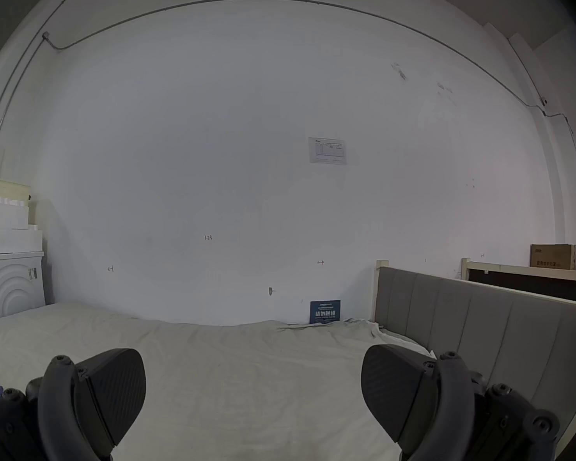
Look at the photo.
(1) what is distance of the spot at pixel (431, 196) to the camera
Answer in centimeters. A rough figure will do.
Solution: 133 centimetres
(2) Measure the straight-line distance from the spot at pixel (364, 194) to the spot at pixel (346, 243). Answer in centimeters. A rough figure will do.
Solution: 31 centimetres
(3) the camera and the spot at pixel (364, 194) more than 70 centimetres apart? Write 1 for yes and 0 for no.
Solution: 1
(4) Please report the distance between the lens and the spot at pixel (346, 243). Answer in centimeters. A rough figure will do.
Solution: 123 centimetres
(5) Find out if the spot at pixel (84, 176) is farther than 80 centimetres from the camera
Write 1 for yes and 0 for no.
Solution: 1
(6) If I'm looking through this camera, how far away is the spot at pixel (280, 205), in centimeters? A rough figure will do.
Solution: 120 centimetres
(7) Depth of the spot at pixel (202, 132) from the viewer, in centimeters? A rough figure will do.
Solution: 116 centimetres
